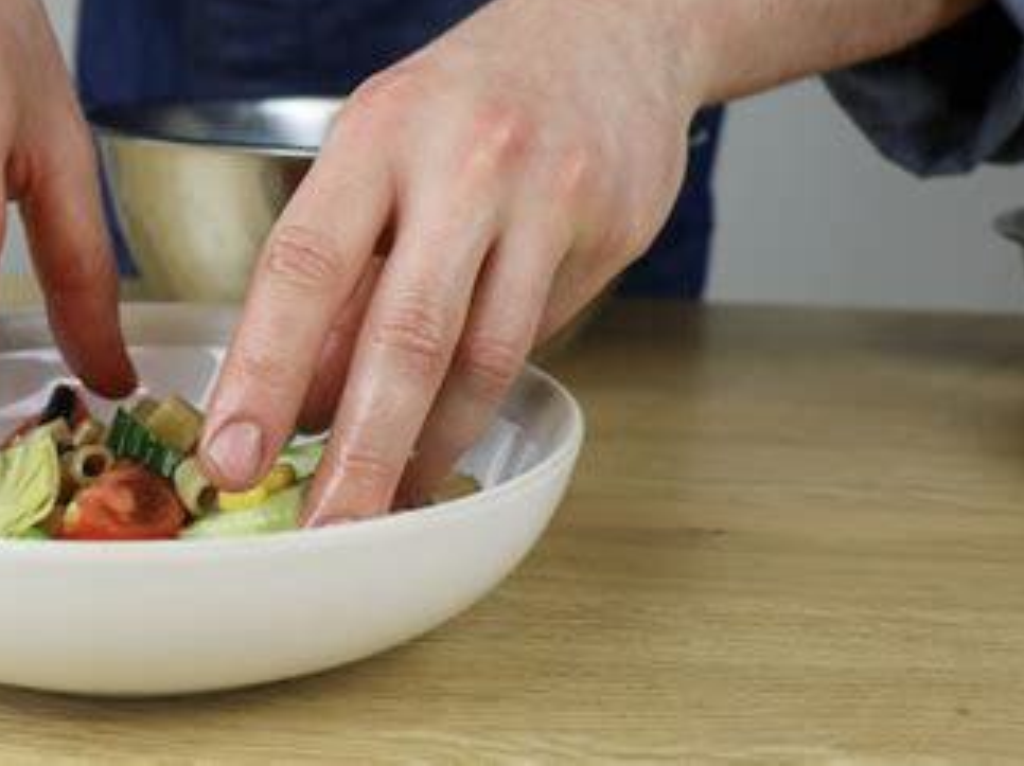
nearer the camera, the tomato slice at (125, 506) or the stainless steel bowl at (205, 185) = The tomato slice.
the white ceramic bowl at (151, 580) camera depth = 74 centimetres.
